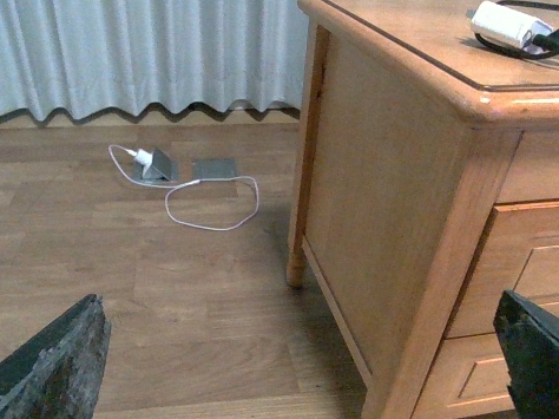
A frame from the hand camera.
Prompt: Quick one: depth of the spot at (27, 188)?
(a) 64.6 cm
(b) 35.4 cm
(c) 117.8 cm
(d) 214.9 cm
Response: (c)

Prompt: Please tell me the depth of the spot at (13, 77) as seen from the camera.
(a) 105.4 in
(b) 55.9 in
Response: (b)

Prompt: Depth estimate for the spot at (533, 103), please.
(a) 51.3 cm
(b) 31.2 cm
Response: (b)

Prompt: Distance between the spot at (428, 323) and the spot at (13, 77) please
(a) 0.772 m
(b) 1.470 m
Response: (b)

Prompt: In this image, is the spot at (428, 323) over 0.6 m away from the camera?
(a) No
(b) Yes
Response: (a)

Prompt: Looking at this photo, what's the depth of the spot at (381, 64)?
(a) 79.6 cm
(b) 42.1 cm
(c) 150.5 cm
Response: (b)

